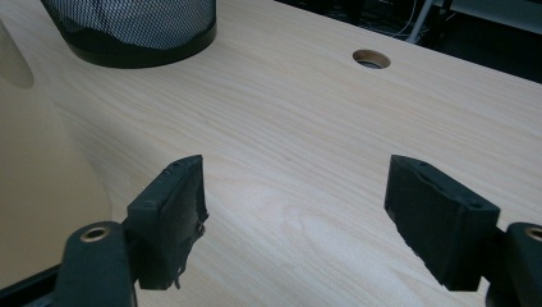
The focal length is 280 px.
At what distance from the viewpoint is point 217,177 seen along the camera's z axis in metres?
0.219

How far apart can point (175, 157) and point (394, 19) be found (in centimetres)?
217.0

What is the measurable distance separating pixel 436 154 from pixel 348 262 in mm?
142

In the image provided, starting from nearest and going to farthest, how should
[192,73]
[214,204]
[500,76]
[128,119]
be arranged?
[214,204] < [128,119] < [192,73] < [500,76]

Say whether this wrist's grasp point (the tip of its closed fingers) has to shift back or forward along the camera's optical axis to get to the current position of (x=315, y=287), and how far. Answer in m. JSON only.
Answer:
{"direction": "forward", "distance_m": 0.056}

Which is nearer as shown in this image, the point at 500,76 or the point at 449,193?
the point at 449,193

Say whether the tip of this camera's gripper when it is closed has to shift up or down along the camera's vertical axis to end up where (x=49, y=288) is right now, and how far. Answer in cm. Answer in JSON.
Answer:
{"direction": "down", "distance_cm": 2.2}

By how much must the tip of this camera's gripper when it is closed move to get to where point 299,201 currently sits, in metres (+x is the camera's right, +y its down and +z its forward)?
(0.013, 0.030, 0.096)

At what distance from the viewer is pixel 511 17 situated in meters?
1.444

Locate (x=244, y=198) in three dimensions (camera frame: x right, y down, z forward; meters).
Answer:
(-0.019, 0.034, 0.208)

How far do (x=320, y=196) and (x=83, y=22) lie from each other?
0.293 meters

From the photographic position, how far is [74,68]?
306 mm

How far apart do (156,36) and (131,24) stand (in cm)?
2.6

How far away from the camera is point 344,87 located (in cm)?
31.4

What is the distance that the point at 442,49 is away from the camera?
0.826 meters

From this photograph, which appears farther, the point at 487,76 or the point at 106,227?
the point at 487,76

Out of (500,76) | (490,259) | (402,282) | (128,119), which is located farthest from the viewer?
(500,76)

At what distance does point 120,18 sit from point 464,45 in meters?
0.960

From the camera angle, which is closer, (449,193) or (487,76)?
(449,193)

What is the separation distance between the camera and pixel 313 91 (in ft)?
1.002

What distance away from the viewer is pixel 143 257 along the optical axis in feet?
0.221

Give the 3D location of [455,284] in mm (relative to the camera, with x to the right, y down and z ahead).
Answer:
(47, 33, 70)

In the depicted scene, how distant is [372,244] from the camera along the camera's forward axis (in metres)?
0.189

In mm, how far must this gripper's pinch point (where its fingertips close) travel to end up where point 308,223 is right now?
96

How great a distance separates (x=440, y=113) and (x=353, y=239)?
0.191m

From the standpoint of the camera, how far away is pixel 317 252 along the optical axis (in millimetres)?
183

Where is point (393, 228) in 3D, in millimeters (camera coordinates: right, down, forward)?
(88, 54, 198)
